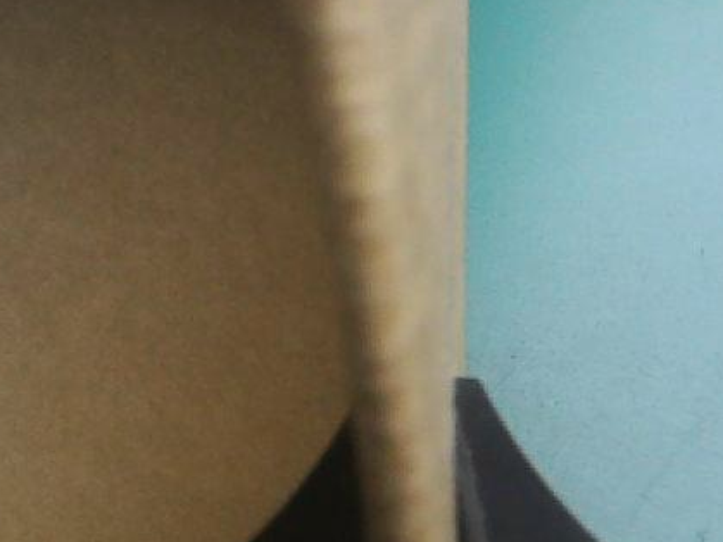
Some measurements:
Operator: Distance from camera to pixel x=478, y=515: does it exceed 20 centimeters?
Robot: No.
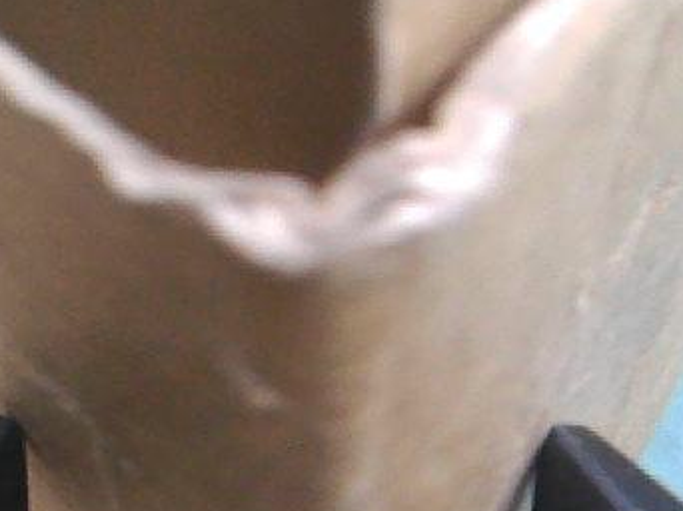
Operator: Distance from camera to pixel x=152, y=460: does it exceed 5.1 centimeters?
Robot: Yes.
